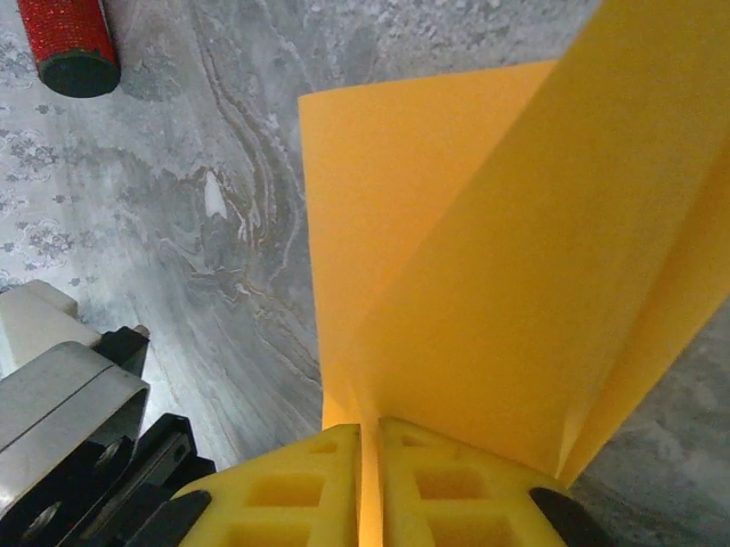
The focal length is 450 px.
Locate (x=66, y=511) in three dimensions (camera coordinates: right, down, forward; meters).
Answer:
(-0.074, 0.058, 0.108)

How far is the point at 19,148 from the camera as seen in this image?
572mm

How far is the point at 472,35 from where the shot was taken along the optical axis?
2.72 inches

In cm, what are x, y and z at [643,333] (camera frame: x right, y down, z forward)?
(3.5, 0.8, 5.6)

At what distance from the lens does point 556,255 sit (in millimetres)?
61

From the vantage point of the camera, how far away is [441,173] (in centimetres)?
7.4

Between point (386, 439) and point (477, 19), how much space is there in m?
0.07

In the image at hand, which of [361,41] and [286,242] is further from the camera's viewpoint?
[286,242]

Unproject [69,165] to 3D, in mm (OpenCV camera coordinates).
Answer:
(-358, -130, 530)

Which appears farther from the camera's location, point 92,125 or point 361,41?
point 92,125

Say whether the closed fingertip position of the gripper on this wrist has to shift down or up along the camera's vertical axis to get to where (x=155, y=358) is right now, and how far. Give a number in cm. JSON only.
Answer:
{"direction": "down", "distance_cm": 2.4}

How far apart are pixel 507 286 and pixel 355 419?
56 mm

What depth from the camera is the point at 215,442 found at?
22.8cm

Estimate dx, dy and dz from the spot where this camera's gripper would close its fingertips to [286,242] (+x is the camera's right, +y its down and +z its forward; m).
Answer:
(-0.024, -0.045, 0.035)

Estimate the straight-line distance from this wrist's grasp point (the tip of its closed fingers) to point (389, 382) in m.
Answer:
0.01

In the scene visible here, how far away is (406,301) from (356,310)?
0.02 meters

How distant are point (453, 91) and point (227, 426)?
18.5cm

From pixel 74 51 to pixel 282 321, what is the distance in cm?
20.2

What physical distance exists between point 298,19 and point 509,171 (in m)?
0.07

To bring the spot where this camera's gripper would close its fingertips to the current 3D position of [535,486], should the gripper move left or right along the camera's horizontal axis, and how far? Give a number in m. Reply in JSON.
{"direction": "right", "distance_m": 0.024}

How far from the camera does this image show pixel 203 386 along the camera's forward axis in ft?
0.74

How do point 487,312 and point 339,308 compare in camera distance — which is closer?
point 487,312

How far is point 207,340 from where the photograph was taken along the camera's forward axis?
0.21m

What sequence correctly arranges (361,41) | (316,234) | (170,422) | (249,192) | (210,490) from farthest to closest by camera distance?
(170,422), (249,192), (316,234), (361,41), (210,490)

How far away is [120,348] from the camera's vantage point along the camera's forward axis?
11.8cm

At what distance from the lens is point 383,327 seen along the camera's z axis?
0.09 m

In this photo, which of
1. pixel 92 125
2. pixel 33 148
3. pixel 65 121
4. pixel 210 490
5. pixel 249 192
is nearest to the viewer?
pixel 210 490
